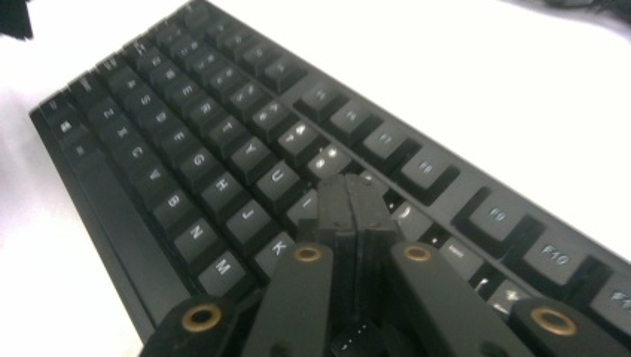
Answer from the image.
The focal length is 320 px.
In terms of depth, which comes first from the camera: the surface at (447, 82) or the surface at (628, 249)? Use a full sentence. Between the surface at (447, 82) and the surface at (628, 249), the lens is nearest to the surface at (628, 249).
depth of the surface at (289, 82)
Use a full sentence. The range from the camera to the surface at (289, 82) is 0.157 m.
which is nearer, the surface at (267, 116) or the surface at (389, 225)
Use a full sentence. The surface at (267, 116) and the surface at (389, 225) differ in depth, and the closer of them is the surface at (389, 225).
